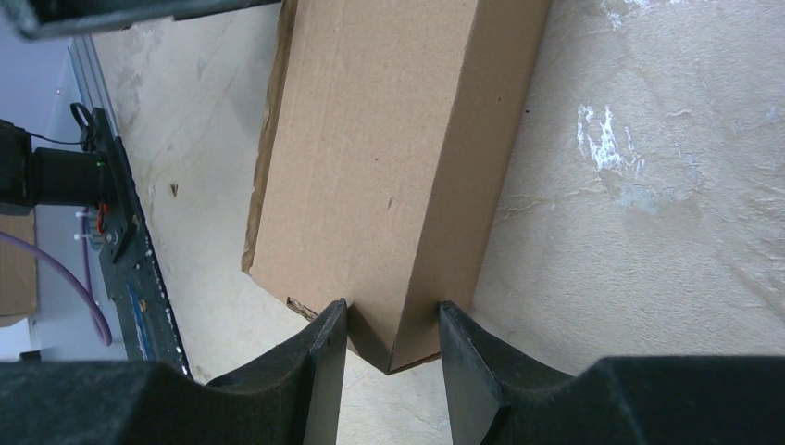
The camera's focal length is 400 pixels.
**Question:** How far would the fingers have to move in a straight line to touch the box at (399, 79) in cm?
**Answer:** Roughly 7.7 cm

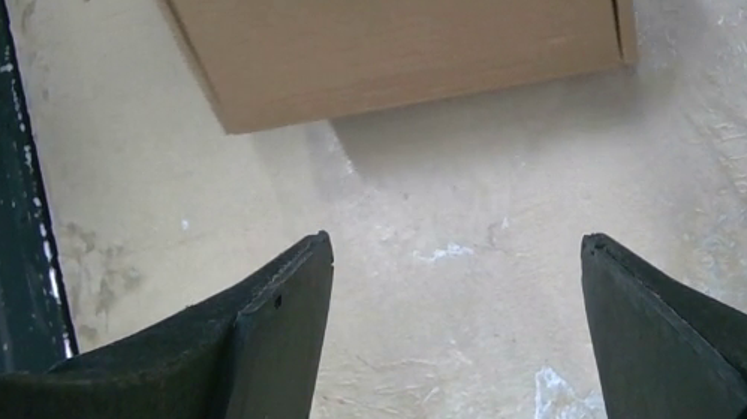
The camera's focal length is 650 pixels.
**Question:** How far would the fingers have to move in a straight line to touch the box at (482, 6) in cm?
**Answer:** Roughly 11.7 cm

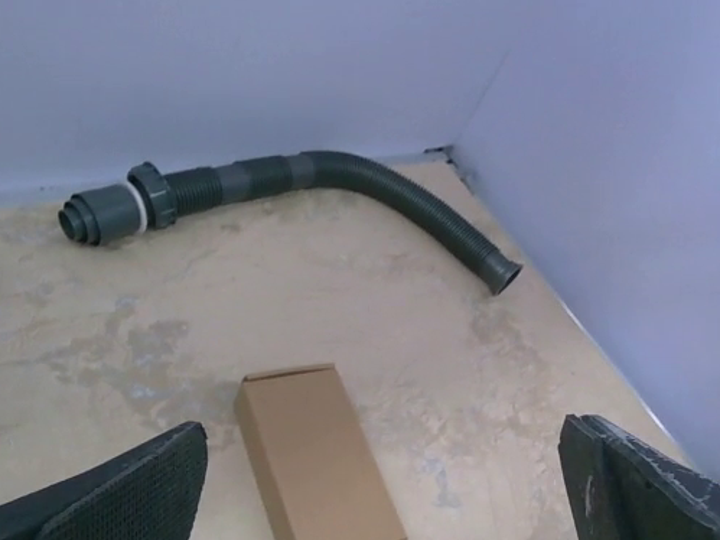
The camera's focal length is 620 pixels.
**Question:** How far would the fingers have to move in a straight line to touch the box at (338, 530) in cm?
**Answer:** Roughly 37.9 cm

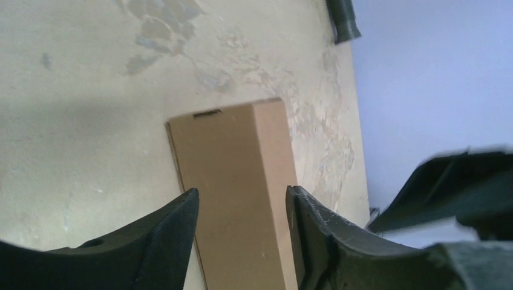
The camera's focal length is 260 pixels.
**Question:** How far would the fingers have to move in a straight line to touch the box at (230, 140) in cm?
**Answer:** Roughly 6.6 cm

